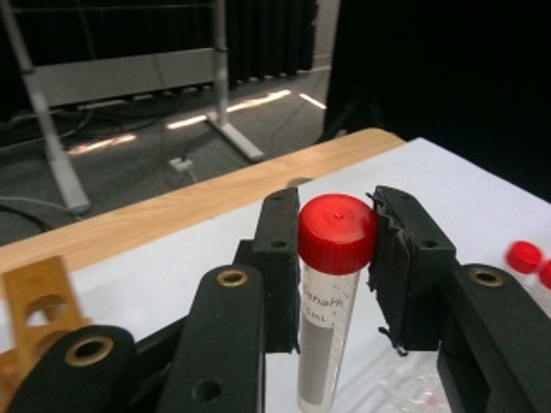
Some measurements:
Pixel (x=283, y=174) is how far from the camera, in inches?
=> Depth: 21.7 in.
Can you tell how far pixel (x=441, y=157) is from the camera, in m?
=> Roughly 0.577 m from the viewpoint.
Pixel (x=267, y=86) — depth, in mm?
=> Maybe 2402 mm.
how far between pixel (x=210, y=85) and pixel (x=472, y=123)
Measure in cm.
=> Around 161.8 cm.
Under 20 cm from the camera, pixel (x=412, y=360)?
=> Nope
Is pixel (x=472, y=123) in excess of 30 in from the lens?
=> Yep
